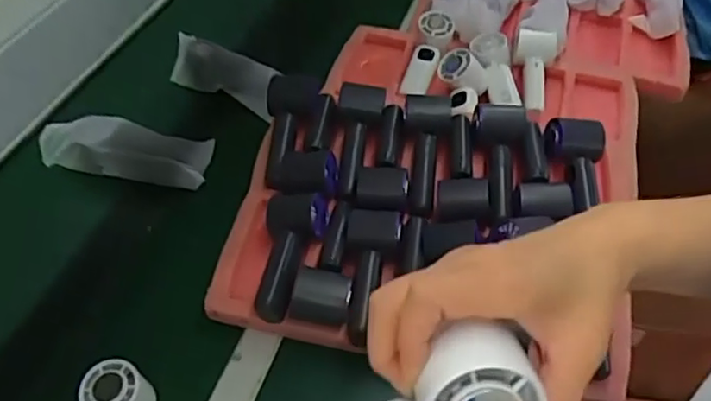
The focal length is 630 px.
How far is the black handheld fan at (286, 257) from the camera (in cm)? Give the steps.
Opposite edges: (298, 194), (281, 321)
Actual size ≈ 13.6 cm
Size in pixels = √((298 − 281)² + (321 − 194)²) = 128 px
Depth = focal length × actual size ÷ size in pixels = 630 × 13.6 ÷ 128 = 66.9 cm
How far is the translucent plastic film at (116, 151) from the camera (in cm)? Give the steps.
Opposite edges: (39, 135), (209, 164)
Actual size ≈ 22.0 cm
Size in pixels = √((209 − 39)² + (164 − 135)²) = 172 px
Depth = focal length × actual size ÷ size in pixels = 630 × 22.0 ÷ 172 = 80.6 cm
